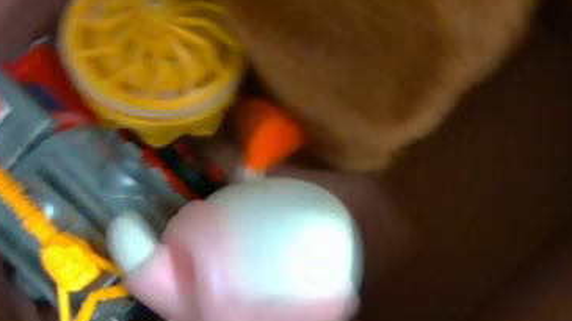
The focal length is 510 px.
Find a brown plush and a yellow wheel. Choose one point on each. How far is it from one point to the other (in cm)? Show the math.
Brown plush: at (380, 22), depth ≈ 13.0 cm
Yellow wheel: at (152, 58), depth ≈ 15.0 cm
Difference across the image ≈ 6.5 cm
Depth difference = 15.0 - 13.0 = 2.0 cm
Distance = √(difference across the image² + depth difference²) = √(6.5² + 2.0²) = 6.8 cm
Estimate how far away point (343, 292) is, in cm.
15.1
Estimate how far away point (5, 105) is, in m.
0.14
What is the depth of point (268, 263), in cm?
14.2
